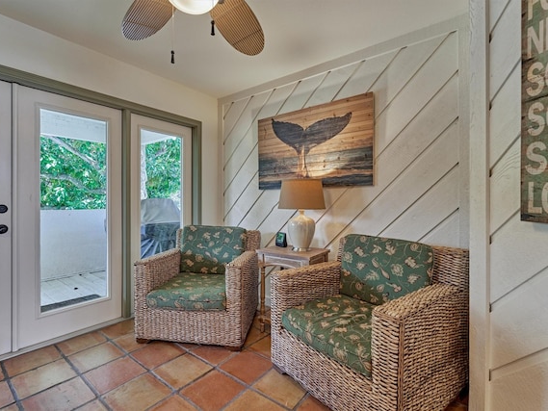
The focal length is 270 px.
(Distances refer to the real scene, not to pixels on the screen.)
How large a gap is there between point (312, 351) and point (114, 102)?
2541mm

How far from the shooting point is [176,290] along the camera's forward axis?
2.02 m

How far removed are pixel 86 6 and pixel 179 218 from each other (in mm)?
1967

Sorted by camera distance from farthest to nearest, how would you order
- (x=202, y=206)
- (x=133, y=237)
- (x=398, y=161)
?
(x=202, y=206), (x=133, y=237), (x=398, y=161)

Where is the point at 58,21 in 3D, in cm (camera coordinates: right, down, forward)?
(-153, -130, 185)

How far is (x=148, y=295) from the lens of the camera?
2.01 metres

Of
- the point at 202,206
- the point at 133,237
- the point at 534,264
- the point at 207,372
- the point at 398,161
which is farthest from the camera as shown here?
the point at 202,206

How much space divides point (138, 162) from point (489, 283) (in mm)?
2782

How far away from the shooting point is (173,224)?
2.99 meters

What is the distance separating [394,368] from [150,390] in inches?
52.9

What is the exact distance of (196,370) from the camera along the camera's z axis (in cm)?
176

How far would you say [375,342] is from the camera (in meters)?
1.23

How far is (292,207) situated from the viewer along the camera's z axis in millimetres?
2204

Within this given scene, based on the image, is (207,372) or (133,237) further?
(133,237)

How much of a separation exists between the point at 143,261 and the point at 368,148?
6.59ft

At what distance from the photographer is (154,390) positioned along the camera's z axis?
155cm

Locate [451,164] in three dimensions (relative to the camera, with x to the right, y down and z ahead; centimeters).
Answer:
(124, -29, 195)

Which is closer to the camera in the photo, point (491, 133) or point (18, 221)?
point (491, 133)

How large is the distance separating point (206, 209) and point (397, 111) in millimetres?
2174

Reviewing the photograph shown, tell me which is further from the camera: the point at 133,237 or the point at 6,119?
the point at 133,237

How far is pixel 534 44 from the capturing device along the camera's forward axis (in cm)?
114

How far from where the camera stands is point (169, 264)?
2309mm

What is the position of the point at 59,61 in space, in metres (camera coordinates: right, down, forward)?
(-1.68, -1.13, 2.04)
